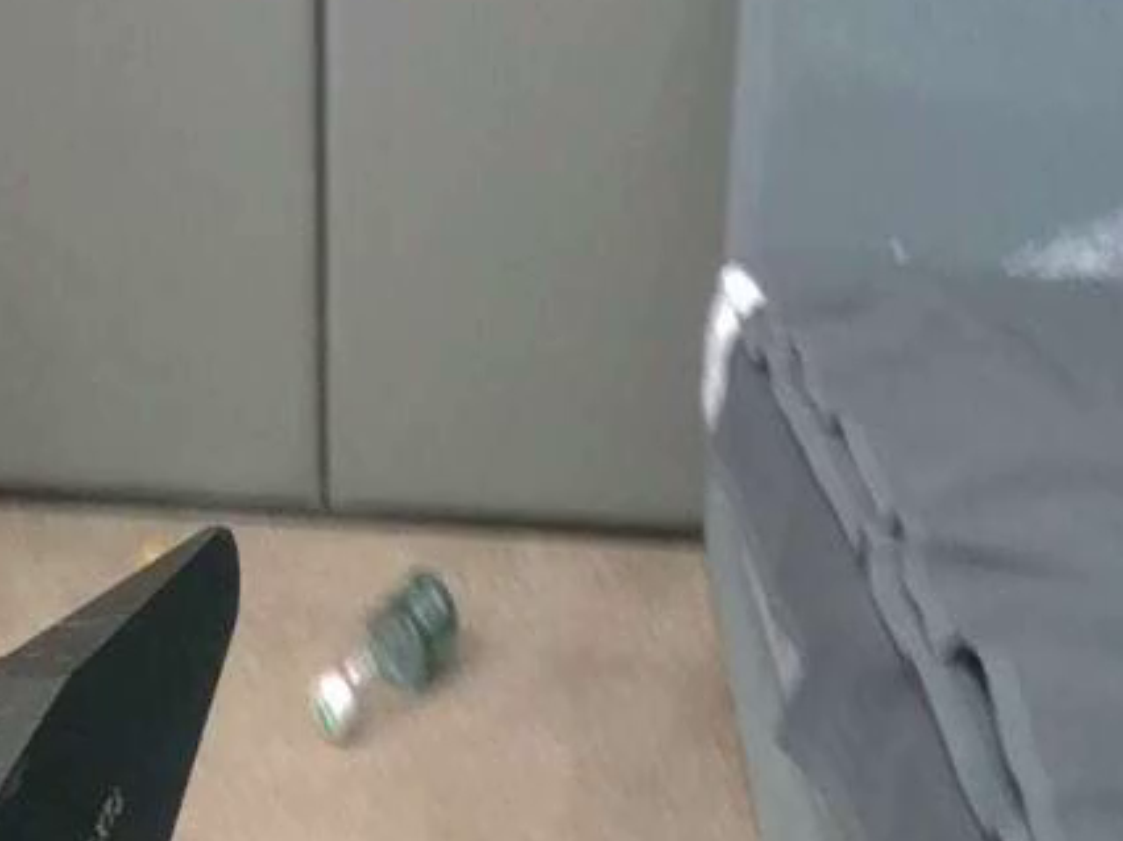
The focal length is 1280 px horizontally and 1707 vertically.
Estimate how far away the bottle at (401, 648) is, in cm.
106.2
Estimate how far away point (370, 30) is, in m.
1.191
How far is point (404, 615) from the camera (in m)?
1.129
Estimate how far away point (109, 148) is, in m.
1.222
